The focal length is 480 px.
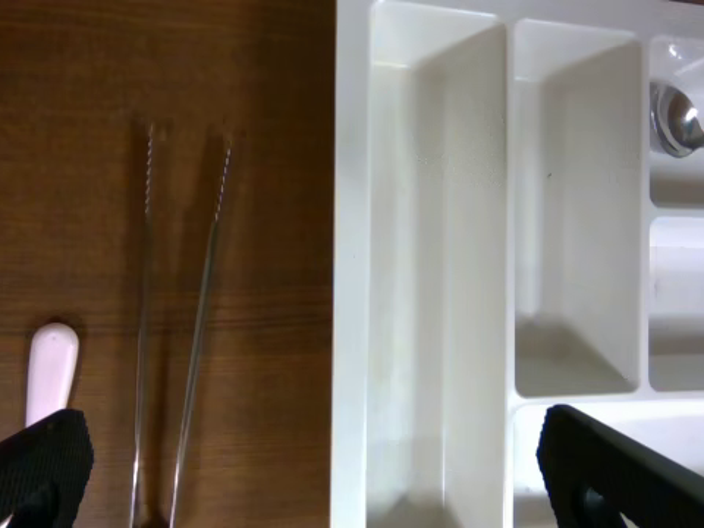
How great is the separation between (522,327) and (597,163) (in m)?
0.107

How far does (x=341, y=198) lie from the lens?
0.733ft

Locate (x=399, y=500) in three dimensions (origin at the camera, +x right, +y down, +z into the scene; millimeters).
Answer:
(28, 138, 279)

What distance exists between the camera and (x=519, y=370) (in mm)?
284

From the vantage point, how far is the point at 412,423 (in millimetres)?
282

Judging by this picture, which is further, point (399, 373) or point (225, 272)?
point (399, 373)

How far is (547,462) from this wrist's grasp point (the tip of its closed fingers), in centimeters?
4.7

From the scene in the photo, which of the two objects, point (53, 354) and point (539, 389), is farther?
point (539, 389)

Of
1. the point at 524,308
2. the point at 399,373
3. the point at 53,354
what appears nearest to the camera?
the point at 53,354

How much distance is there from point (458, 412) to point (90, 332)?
8.20 inches

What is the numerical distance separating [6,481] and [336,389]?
6.36 inches

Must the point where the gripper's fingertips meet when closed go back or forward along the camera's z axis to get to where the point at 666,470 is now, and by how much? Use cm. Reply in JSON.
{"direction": "back", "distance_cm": 2.5}

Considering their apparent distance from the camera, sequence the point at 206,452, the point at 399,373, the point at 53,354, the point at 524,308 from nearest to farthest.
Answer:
the point at 53,354, the point at 206,452, the point at 399,373, the point at 524,308

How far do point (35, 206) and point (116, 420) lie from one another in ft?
0.391

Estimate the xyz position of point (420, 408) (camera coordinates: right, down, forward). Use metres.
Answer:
(0.040, 0.085, 0.284)

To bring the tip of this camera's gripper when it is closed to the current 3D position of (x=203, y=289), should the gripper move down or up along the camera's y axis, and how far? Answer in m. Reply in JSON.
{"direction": "up", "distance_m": 0.020}

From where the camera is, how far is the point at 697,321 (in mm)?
335

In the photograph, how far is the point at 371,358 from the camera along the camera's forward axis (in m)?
0.277

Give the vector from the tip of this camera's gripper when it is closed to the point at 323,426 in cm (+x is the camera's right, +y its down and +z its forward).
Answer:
(-0.9, 5.8, 17.5)

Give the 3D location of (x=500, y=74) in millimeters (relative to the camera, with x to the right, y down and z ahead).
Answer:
(77, -98, 252)

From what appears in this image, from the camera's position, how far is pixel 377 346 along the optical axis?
278 mm

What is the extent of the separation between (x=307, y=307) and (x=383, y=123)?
11.6 centimetres

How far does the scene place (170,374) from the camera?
0.817 ft

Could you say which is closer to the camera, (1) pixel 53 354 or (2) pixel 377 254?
(1) pixel 53 354

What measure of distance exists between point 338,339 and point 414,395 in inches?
3.40

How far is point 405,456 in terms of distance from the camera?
0.281 metres

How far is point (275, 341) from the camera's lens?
264 millimetres
